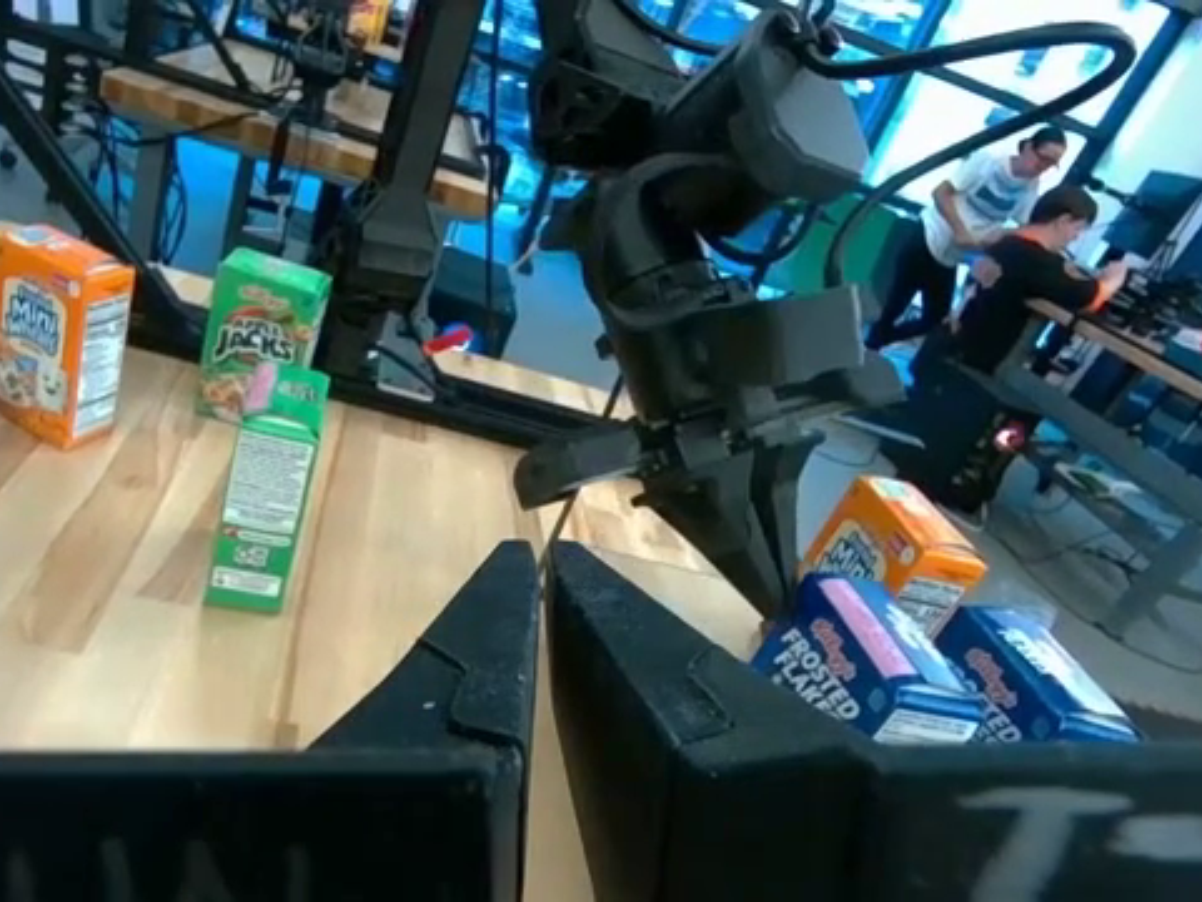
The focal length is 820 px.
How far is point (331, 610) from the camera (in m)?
0.479
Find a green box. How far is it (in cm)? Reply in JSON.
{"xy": [279, 429], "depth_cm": 40.1}
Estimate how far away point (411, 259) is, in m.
0.635
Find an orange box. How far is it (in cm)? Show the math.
Location: (58, 284)
Opposite edges: (47, 440), (65, 236)
Size in the image = sqrt((65 - 47)^2 + (440 - 236)^2) = 205 px
Physical size: about 13.0 cm
Distance = focal length * physical size / size in the image = 820 * 13.0 / 205 = 52.0 cm
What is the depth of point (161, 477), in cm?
53.6
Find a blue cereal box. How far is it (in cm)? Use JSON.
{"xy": [1047, 702], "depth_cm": 31.8}
